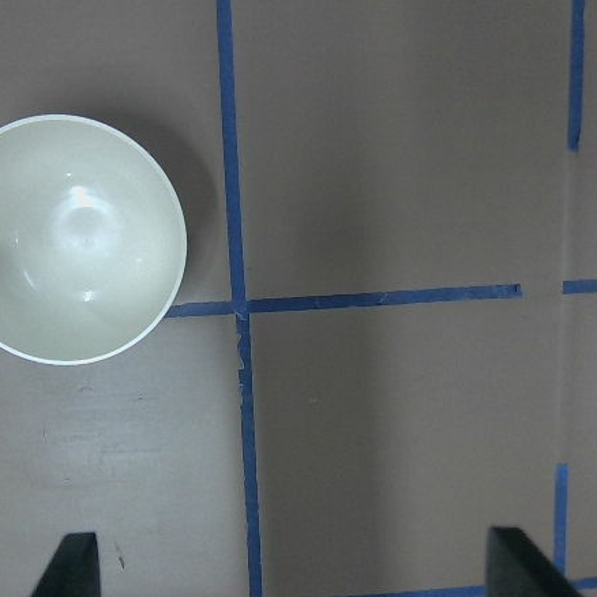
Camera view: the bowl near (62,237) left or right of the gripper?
left
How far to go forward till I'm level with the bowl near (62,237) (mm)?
300 mm
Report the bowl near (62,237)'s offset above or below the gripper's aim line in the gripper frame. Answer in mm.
up by 80 mm
